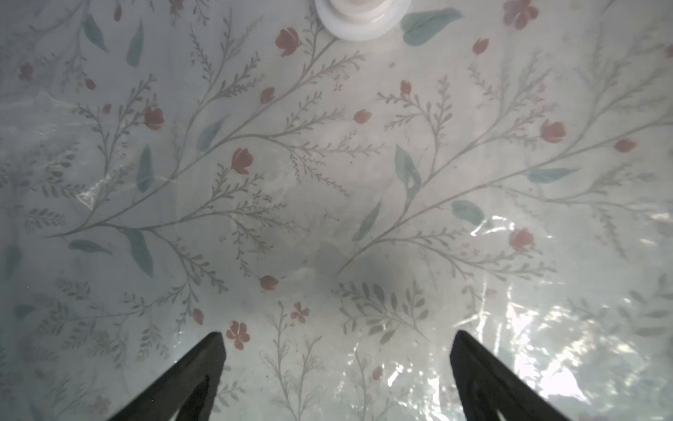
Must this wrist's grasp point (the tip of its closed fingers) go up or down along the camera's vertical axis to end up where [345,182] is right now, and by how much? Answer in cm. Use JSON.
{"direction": "up", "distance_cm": 6.5}

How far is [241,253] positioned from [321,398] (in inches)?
3.81

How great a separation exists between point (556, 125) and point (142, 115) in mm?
253

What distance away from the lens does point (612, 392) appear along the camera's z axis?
0.11 m

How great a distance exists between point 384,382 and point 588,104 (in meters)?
0.17

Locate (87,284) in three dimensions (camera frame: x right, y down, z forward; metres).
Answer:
(-0.188, 0.053, 0.177)

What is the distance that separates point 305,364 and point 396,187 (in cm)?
11.4

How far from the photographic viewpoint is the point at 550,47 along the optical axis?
0.12 metres

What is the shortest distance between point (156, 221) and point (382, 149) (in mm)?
160

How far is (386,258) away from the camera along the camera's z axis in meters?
0.14

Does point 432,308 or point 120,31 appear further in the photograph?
point 120,31

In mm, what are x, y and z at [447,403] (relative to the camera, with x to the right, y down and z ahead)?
(61, 100, 129)

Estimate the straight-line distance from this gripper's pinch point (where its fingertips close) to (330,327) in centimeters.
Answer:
4.9

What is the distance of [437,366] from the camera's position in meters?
0.13

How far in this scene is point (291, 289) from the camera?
146mm

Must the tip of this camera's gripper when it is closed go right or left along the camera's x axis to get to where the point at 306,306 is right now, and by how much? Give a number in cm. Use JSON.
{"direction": "left", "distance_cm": 1.8}

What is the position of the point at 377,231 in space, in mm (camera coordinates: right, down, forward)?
(24, 12, 136)

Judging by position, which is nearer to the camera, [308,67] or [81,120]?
[308,67]

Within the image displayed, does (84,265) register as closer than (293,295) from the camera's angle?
No

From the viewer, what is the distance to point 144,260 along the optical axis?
167mm

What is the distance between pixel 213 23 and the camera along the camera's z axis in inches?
6.07

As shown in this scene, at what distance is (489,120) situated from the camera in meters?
0.12

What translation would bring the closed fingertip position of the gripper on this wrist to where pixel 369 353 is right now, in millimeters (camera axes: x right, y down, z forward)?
(19, 28, 42)

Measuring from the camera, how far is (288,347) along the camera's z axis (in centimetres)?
14.7

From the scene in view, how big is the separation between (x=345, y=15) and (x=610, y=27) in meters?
0.13
